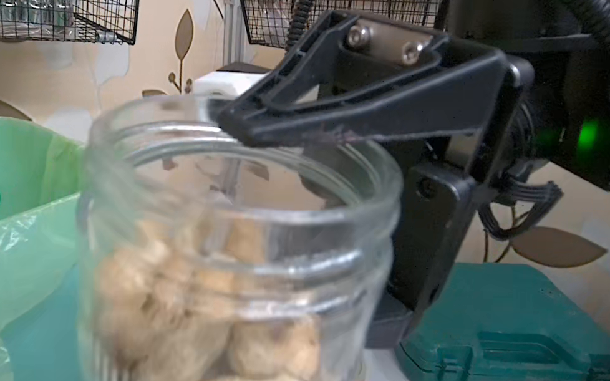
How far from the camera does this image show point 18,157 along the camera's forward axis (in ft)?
1.06

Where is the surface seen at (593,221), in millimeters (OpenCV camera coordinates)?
(389, 42, 655)

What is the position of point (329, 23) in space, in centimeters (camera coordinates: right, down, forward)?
(0.7, -5.5, 15.1)

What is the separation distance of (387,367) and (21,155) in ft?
1.46

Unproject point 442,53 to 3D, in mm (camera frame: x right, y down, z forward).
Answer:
(39, -37, 132)

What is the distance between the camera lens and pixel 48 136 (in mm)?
305

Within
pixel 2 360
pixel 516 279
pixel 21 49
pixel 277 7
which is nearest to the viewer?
pixel 2 360

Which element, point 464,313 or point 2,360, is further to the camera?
point 464,313

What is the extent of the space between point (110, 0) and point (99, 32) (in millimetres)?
37

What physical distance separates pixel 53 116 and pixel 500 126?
0.62m

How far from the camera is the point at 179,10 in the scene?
73.6 cm

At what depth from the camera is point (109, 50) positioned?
0.63 m

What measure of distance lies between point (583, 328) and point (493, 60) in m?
0.52

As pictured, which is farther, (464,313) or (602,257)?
(602,257)

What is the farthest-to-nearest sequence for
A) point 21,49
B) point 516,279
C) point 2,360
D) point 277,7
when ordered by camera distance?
point 277,7
point 516,279
point 21,49
point 2,360

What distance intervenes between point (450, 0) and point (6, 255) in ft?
0.73

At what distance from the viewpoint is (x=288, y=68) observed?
0.423 feet

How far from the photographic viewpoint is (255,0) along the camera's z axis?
694 millimetres

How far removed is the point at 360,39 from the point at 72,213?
168mm

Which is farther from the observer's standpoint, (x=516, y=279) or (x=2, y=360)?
(x=516, y=279)

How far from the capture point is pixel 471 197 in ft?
0.51

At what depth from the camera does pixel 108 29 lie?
47.2 centimetres

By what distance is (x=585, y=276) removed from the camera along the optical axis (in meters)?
0.68
